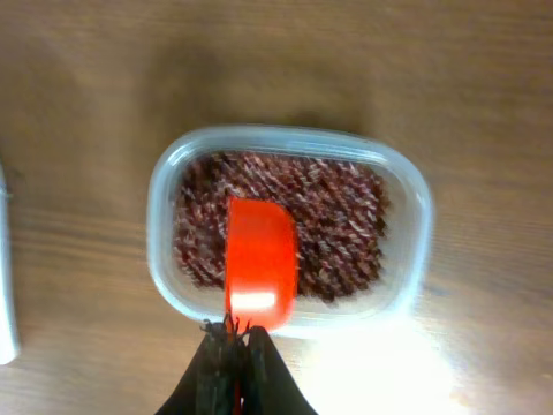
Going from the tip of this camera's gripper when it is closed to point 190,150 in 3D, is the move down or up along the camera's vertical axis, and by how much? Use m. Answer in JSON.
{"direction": "up", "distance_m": 0.067}

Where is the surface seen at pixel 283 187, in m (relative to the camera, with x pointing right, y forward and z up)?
(0.004, 0.235, 0.013)

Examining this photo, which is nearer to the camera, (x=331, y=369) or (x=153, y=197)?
(x=153, y=197)

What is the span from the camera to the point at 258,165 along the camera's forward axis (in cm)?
23.1

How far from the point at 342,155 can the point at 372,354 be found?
18.1 cm

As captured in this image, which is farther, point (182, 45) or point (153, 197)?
point (182, 45)

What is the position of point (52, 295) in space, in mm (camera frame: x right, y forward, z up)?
(-188, 296, -74)

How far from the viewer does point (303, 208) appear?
23.9cm

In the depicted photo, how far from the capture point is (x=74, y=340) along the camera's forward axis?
0.30 meters

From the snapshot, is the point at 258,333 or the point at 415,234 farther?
the point at 415,234

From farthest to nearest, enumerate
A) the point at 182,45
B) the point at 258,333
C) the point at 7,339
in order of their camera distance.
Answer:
1. the point at 7,339
2. the point at 182,45
3. the point at 258,333

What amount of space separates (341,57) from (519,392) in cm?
29.9

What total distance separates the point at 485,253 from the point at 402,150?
4.01 inches

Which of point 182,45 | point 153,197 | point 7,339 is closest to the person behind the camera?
point 153,197

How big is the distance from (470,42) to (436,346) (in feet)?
0.75

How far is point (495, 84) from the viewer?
27.7cm

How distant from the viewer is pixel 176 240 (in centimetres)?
23.2

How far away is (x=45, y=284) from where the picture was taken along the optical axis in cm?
29.4

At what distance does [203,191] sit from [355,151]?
0.304ft

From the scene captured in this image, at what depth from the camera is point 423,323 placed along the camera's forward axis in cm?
30.5

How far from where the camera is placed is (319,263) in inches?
9.63

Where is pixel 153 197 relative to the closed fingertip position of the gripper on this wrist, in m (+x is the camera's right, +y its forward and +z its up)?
(-0.061, 0.114, 0.040)

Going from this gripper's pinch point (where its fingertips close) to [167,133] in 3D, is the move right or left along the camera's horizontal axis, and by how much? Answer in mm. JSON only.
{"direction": "left", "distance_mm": 74}

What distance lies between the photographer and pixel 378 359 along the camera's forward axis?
1.016 ft

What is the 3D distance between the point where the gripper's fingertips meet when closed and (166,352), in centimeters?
24.3

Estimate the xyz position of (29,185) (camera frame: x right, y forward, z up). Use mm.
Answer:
(-197, 280, 18)

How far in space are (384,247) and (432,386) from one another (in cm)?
15.0
